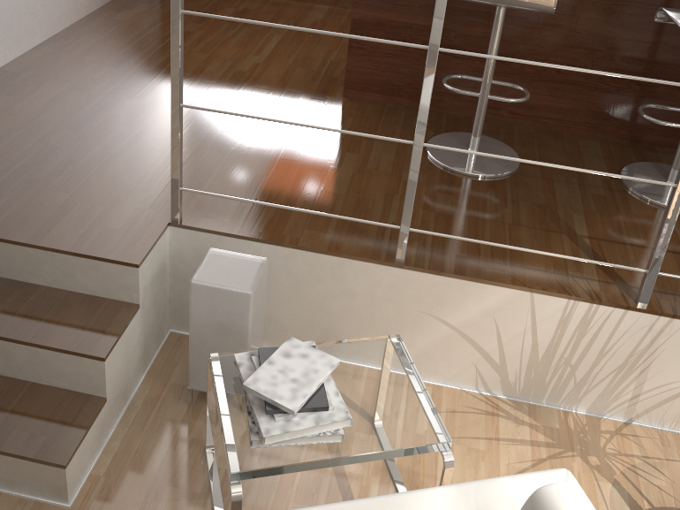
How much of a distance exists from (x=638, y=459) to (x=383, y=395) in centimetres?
98

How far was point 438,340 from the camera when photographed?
8.66 feet

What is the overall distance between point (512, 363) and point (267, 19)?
269cm

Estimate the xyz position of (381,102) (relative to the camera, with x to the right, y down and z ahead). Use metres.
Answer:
(0.19, -0.71, 3.57)

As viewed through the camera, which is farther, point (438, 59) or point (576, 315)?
point (438, 59)

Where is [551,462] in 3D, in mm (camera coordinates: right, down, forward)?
(649, 629, 2506)

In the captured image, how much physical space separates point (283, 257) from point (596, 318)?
1006mm

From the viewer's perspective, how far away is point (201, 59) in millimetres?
3806

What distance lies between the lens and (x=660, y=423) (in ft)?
8.75

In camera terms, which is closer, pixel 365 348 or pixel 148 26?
pixel 365 348

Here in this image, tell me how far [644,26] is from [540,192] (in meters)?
0.89

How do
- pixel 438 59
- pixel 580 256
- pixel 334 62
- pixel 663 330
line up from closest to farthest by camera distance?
pixel 663 330, pixel 580 256, pixel 438 59, pixel 334 62

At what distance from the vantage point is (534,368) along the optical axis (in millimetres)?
2631

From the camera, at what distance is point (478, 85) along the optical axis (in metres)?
3.44

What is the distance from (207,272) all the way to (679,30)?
2.23m

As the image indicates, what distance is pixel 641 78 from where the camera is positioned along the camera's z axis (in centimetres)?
207

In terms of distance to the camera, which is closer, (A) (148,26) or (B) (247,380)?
(B) (247,380)

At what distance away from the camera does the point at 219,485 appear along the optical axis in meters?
2.29

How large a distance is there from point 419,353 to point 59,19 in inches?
104

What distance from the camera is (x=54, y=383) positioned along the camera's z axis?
7.64ft

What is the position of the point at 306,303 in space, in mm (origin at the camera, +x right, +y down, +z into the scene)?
(-112, 160, 2649)

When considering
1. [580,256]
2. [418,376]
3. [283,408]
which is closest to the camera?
[283,408]

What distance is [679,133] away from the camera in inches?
134
